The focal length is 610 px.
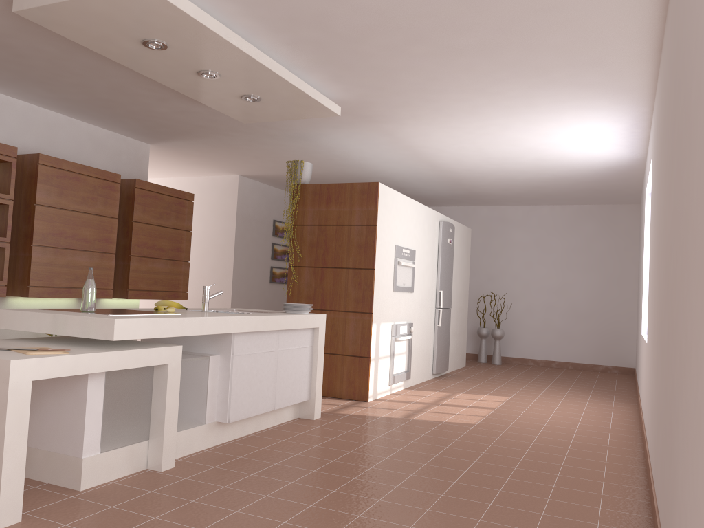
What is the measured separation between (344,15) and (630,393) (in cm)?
555

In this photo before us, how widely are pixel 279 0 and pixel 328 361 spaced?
3.36 meters

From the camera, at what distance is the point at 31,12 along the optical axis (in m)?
3.21

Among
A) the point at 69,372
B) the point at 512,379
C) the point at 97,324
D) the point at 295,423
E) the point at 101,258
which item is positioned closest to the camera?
the point at 69,372

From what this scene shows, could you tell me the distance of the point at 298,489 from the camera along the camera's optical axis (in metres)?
2.99

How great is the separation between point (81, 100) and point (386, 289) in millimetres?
3165

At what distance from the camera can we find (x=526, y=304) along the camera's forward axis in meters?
9.54

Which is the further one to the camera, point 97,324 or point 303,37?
point 303,37

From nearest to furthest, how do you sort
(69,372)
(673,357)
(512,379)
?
(673,357), (69,372), (512,379)

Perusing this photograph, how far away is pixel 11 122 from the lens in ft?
17.2

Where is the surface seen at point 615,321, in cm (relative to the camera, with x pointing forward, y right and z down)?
(901, 390, 85)

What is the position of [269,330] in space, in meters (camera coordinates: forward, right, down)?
(3.99, -0.54, 0.43)

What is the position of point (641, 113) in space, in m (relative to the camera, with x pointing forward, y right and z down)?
(4.80, 2.28, -1.18)

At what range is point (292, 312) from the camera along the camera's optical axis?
4.56m

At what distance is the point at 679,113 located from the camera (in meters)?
2.14

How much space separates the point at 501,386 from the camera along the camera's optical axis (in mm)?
6979

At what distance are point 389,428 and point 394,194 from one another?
242 cm

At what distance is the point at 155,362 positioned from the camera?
308 centimetres

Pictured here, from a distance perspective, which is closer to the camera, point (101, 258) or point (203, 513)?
point (203, 513)

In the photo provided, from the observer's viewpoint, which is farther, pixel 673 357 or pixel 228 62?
pixel 228 62

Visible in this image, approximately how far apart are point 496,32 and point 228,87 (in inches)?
73.2

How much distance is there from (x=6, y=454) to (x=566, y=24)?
338cm

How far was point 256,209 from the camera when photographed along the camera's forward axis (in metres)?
8.72
